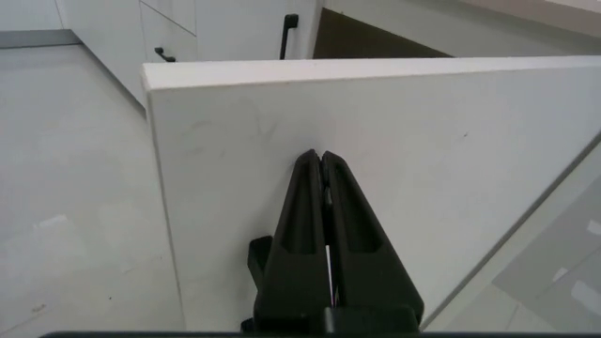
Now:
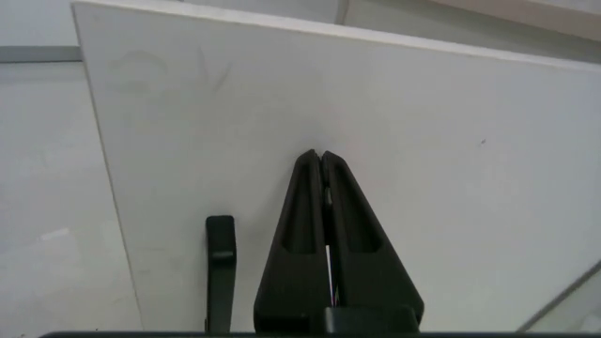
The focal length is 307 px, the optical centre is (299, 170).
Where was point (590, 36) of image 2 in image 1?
[525, 19]
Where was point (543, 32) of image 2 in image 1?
[491, 15]
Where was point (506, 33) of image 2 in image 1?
[462, 16]
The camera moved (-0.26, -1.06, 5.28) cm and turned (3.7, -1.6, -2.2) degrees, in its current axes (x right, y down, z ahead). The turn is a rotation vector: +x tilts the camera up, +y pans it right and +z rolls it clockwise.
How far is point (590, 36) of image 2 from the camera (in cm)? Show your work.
In image 1: (525, 19)
Lens distortion: small
Without the rotation = (525, 19) rotated by (-3.7, 1.6, 2.2) degrees = (537, 49)
Disparity in x = 537 − 590 = -53 px
Pixels from centre = 537 − 299 = 238 px
Depth = (focal length × move right − pixels from centre × move ahead) ÷ disparity = (307 × (-0.26) − 238 × 5.28) ÷ (-53) = (-79.82 − 1256.64) ÷ (-53) = -1336.46 ÷ (-53) = 25.2 cm
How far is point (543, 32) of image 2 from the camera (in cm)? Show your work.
In image 1: (491, 15)
Lens distortion: small
Without the rotation = (491, 15) rotated by (-3.7, 1.6, 2.2) degrees = (503, 44)
Disparity in x = 503 − 543 = -40 px
Pixels from centre = 503 − 299 = 204 px
Depth = (focal length × move right − pixels from centre × move ahead) ÷ disparity = (307 × (-0.26) − 204 × 5.28) ÷ (-40) = (-79.82 − 1077.12) ÷ (-40) = -1156.94 ÷ (-40) = 28.9 cm
